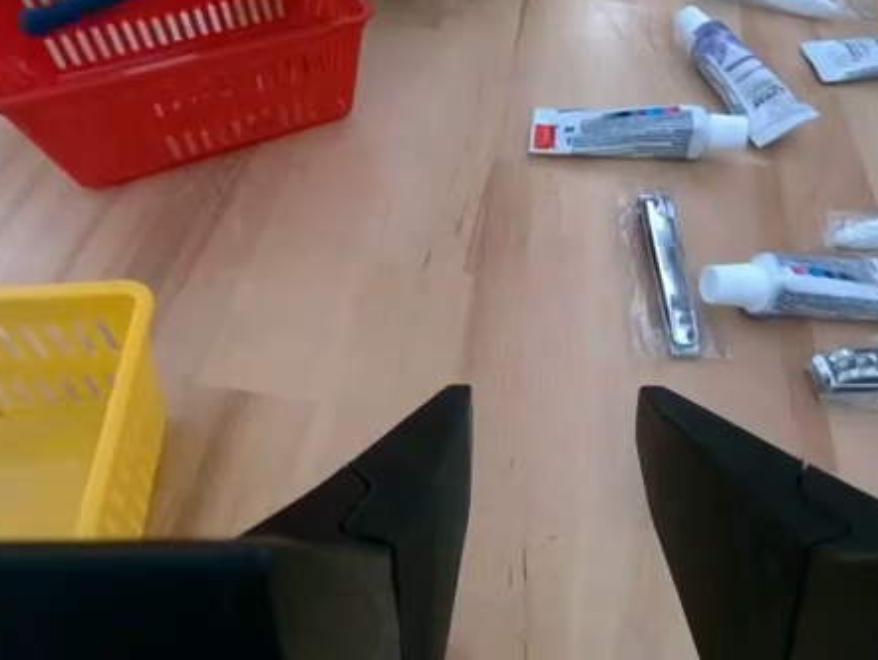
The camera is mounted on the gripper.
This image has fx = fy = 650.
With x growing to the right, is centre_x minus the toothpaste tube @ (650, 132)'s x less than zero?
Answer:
yes
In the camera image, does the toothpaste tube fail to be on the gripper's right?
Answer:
no
